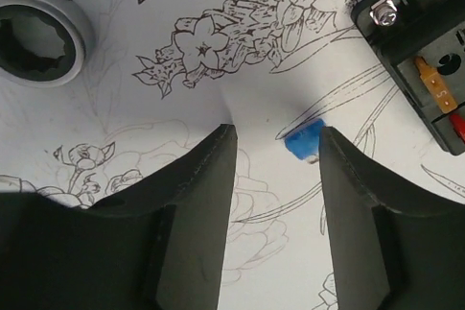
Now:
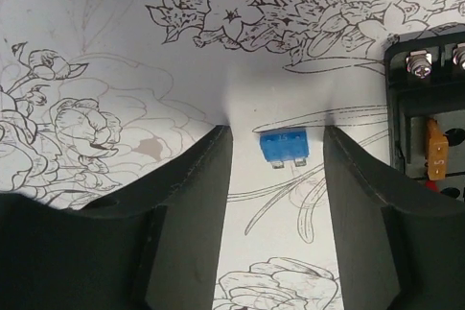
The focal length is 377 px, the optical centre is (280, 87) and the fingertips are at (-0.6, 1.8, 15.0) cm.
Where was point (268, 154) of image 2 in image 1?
[298, 153]
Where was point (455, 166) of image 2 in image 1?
out of view
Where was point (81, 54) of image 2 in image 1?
[105, 136]
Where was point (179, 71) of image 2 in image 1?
[187, 115]
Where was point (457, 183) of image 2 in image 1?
out of view
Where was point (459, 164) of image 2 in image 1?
out of view
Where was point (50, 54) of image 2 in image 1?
[83, 147]
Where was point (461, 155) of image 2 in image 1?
out of view
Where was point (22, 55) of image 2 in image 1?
[63, 157]
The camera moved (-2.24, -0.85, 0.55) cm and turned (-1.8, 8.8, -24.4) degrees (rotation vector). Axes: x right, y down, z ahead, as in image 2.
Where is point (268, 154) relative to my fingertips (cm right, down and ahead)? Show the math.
Same point in image 1: (298, 153)
Lens distortion: small
Without the rotation = (298, 153) rotated by (1.8, -8.8, 24.4) degrees = (215, 131)
Disparity in x = 215 − 268 = -53 px
Pixels from centre = 215 − 280 = -65 px
Depth = (focal length × move right − pixels from centre × move ahead) ÷ disparity = (377 × (-2.24) − (-65) × 0.55) ÷ (-53) = (-844.48 − (-35.75)) ÷ (-53) = -808.73 ÷ (-53) = 15.3 cm
Right of the camera = (x − centre x) × depth ÷ focal length = (268 − 280) × 15.3 ÷ 377 = -0.5 cm
Down from the camera = (y − centre y) × depth ÷ focal length = (154 − 87) × 15.3 ÷ 377 = 2.7 cm
Offset = (right, down, depth) − fingertips = (-0.5, 2.7, 15.3) − (-0.6, 1.8, 15.0) = (0.1, 0.9, 0.3) cm
Would closing now pinch that exact spot? yes
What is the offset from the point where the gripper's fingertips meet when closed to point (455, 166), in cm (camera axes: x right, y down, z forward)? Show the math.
Same point in image 1: out of view, so can't triangulate
Depth ≈ 13.4 cm
Right of the camera = (x − centre x) × depth ÷ focal length = (455 − 280) × 13.4 ÷ 377 = 6.2 cm
Down from the camera = (y − centre y) × depth ÷ focal length = (166 − 87) × 13.4 ÷ 377 = 2.8 cm
Offset = (right, down, depth) − fingertips = (6.2, 2.8, 13.4) − (-0.6, 1.8, 15.0) = (6.8, 1.0, -1.6) cm
Would closing now pinch that exact spot? no
